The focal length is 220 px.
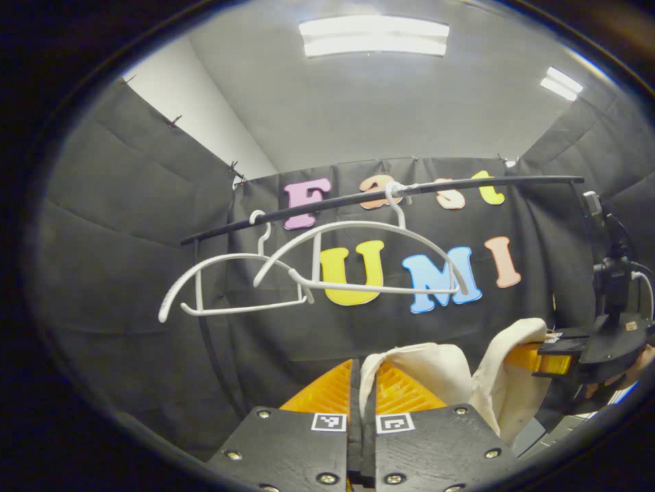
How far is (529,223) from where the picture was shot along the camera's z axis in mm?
742

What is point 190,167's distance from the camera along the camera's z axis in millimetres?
936

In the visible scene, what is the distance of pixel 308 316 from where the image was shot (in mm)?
898

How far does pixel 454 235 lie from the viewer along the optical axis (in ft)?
2.992

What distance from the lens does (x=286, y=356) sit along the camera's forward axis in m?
0.841

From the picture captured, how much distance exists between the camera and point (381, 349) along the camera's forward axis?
77.5 cm

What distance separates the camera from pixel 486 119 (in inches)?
58.05

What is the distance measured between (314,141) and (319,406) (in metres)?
2.560

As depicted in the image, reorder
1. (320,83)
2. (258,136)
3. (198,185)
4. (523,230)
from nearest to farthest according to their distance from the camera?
(523,230)
(198,185)
(320,83)
(258,136)

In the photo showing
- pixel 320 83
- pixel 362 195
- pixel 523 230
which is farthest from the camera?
pixel 320 83

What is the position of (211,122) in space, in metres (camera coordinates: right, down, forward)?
(-1.011, -1.133, 1.346)

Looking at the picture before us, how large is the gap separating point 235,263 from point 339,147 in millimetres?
1942

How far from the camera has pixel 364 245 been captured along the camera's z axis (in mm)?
991

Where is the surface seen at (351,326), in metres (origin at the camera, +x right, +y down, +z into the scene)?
(0.089, 0.377, 0.844)

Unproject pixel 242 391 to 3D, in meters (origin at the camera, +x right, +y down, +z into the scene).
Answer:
(-0.478, 0.832, 0.826)

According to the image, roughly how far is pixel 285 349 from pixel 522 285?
112.9 centimetres

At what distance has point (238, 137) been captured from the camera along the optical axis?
1745 millimetres

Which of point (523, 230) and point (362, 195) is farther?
point (523, 230)

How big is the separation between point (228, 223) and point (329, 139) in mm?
1635

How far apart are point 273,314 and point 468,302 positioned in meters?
0.866

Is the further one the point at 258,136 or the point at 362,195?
the point at 258,136

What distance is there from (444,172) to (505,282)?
0.781m

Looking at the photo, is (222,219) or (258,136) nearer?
(222,219)
